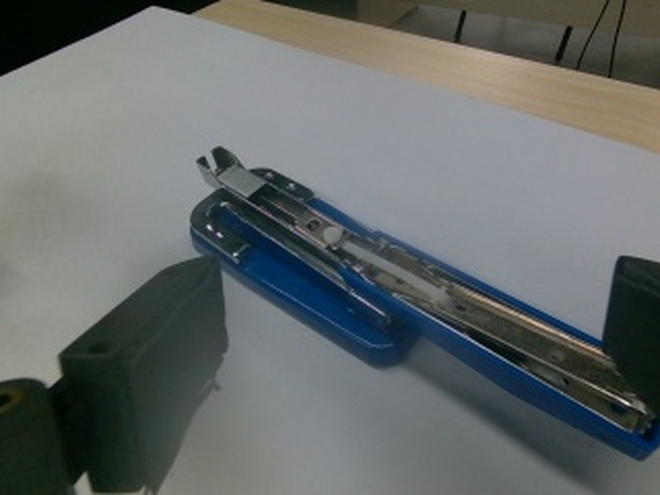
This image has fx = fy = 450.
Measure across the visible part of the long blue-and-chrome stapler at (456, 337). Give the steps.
Real size: about 21.1 cm
Opposite edges: (201, 203), (659, 444)
Apparent size = sqrt((659 - 201)^2 + (444 - 203)^2) = 518 px
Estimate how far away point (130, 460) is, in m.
0.061
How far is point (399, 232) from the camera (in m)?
0.225
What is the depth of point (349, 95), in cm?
31.6
